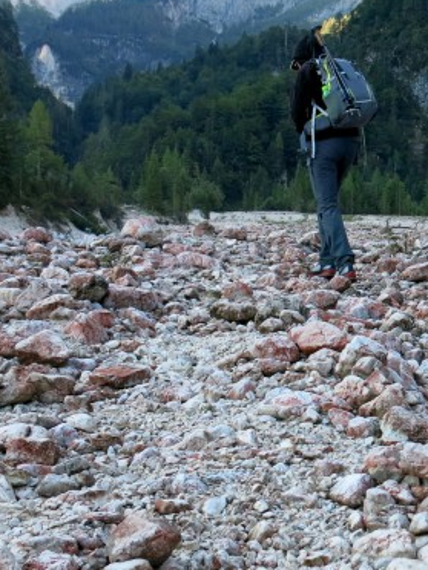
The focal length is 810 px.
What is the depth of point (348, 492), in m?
3.887
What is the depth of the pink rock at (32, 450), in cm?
430.5
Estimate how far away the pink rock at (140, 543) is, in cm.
327.1
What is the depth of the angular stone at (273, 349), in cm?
634.0
